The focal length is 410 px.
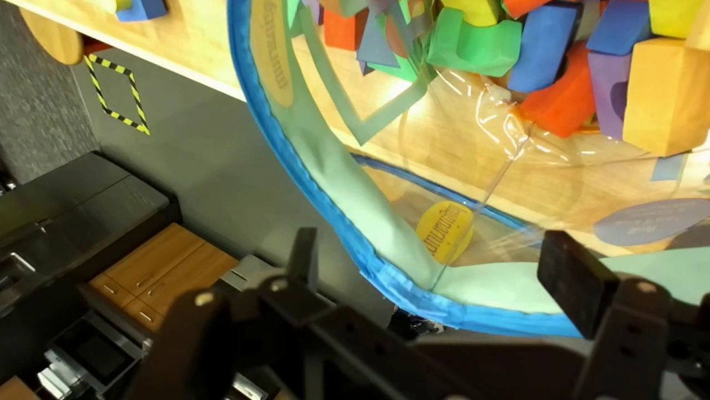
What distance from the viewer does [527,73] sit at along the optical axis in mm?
374

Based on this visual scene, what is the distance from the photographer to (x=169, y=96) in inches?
93.17

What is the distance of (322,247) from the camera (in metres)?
2.38

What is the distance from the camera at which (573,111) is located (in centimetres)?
35.5

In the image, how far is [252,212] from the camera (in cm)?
255.0

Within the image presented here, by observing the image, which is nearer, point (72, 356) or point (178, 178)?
point (72, 356)

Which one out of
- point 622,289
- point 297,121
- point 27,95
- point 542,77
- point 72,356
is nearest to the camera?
point 622,289

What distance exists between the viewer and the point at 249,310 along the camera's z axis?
0.11 metres

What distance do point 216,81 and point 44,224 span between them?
269.0cm

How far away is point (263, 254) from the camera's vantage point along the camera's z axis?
9.058ft

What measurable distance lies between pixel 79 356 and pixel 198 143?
1417 mm

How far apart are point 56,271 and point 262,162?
1.41 meters

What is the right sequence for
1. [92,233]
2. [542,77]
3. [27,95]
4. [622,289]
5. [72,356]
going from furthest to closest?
[27,95] → [92,233] → [72,356] → [542,77] → [622,289]

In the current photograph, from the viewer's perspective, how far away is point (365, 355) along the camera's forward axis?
81 millimetres

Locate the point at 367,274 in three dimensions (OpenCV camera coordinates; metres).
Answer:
(0.008, 0.055, 0.304)

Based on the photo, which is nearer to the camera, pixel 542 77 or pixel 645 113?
pixel 645 113

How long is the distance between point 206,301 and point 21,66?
4.24m

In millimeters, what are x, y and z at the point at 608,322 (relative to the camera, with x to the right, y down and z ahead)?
(57, 28, 92)

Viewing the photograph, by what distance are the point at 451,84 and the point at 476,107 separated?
38 millimetres

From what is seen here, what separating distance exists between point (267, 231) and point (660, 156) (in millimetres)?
2420

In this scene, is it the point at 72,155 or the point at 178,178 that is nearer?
the point at 178,178

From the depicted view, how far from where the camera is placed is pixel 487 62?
1.228 ft

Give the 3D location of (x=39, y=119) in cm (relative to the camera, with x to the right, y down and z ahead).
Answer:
(-280.8, -72.2, 361.6)
